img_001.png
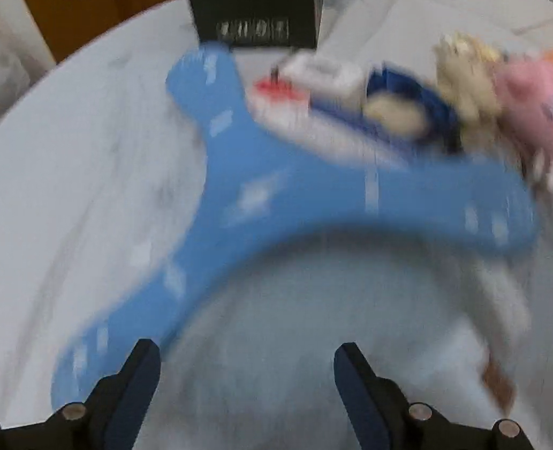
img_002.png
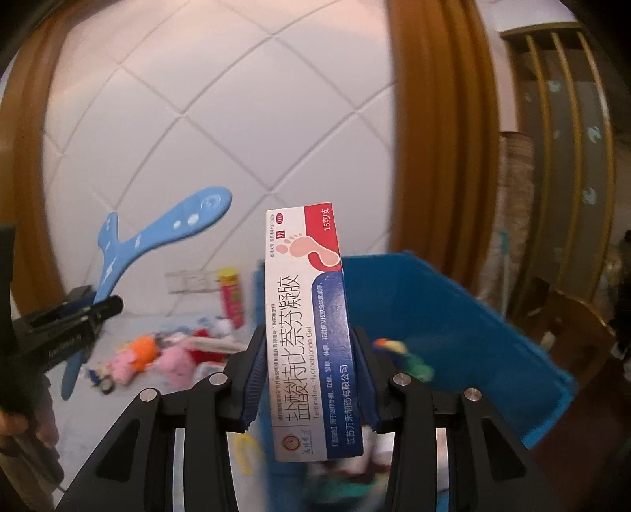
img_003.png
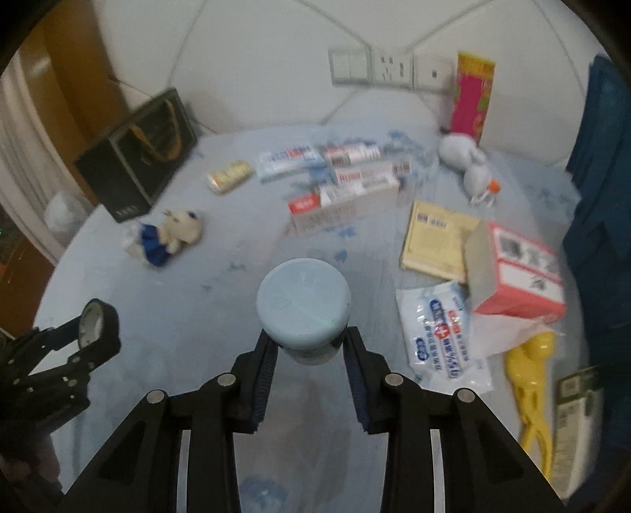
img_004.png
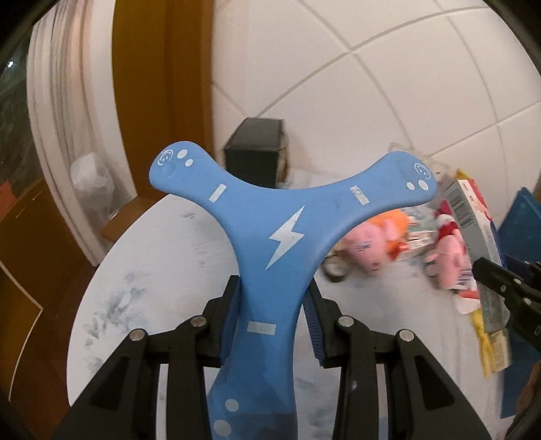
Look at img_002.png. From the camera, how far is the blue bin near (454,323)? 437 mm
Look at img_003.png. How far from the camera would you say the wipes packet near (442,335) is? 188 mm
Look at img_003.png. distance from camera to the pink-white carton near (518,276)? 157 mm
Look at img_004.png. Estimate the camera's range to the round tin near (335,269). 379 mm
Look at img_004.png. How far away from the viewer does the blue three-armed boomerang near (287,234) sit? 122 mm
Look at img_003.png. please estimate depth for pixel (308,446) 155 mm
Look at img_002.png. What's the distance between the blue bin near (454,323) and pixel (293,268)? 460 mm
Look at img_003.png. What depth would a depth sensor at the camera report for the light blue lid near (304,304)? 88 mm
